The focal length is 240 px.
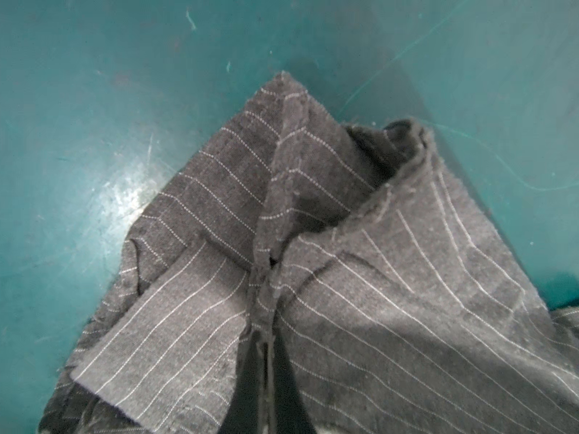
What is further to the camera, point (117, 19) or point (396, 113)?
point (396, 113)

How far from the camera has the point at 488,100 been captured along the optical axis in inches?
4.40

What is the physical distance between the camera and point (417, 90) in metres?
0.104

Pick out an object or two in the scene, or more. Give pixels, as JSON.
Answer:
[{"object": "striped fabric", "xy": [333, 300]}]

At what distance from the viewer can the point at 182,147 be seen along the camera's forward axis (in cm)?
9.3

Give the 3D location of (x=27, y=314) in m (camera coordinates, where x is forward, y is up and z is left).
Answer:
(0.103, -0.043, 0.124)

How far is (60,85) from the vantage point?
78mm

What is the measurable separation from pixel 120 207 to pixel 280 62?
0.085 metres

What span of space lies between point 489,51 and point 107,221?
169mm

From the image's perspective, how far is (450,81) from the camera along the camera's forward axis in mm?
106

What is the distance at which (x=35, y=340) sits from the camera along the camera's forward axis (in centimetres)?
10.8

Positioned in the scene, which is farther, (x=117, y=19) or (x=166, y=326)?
(x=166, y=326)

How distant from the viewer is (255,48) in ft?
0.287

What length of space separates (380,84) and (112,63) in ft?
0.331

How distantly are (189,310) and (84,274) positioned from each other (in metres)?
0.050

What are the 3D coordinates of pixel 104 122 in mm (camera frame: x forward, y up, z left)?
(85, 33, 70)

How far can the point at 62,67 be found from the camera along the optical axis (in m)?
0.077
